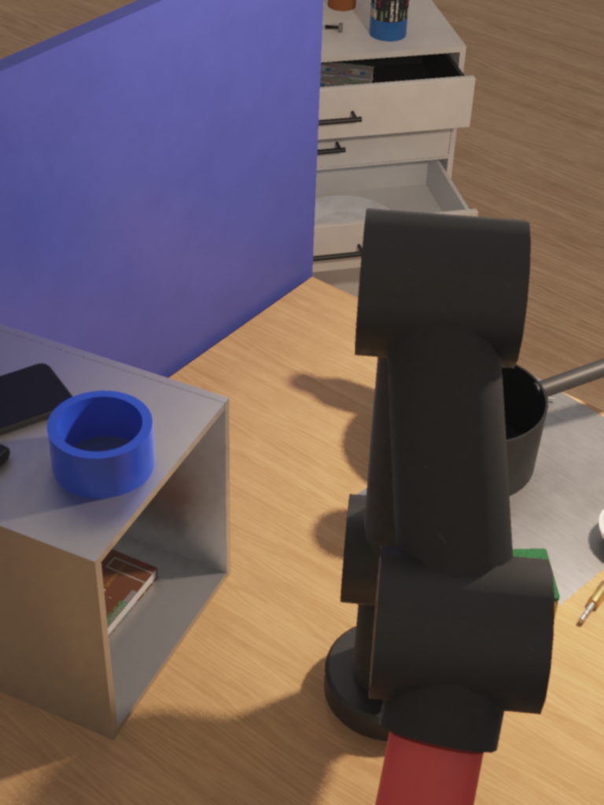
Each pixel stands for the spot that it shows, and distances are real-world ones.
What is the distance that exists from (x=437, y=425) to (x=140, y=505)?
408 millimetres

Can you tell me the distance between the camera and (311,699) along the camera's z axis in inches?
51.46

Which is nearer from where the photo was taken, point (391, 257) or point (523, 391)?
point (391, 257)

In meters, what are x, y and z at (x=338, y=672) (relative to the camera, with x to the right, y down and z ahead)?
(0.036, 0.267, 1.290)

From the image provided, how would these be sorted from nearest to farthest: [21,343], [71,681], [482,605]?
[482,605]
[71,681]
[21,343]

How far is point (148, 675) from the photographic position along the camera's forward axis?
1.314 m

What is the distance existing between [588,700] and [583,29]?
330.8cm

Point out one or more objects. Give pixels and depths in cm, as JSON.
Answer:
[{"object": "plug", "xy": [593, 601], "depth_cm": 140.5}]

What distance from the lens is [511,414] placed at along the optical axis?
63.91 inches

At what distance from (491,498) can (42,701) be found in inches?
24.79

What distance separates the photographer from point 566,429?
64.53 inches

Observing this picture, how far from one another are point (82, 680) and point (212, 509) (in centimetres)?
23.8

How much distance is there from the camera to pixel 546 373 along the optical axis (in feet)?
9.202

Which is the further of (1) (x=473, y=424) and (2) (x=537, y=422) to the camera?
(2) (x=537, y=422)

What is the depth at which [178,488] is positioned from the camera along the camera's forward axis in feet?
4.517

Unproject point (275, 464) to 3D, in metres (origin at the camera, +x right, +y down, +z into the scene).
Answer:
(-0.032, 0.075, 1.575)

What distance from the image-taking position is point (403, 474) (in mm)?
841

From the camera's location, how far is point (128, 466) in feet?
3.779
